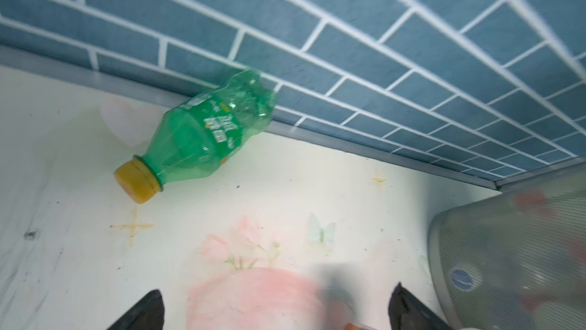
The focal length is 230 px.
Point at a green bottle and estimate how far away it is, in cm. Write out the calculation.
Location: (205, 129)
Endpoints: (128, 194), (260, 83)
Apparent size = √((260 − 128)² + (194 − 83)²) = 172 px
Actual size ≈ 15.4 cm
Distance from the camera = focal length × actual size / apparent size = 230 × 15.4 / 172 = 20.6 cm
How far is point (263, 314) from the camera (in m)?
0.214
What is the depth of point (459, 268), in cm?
31.4
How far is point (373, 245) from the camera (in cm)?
30.9
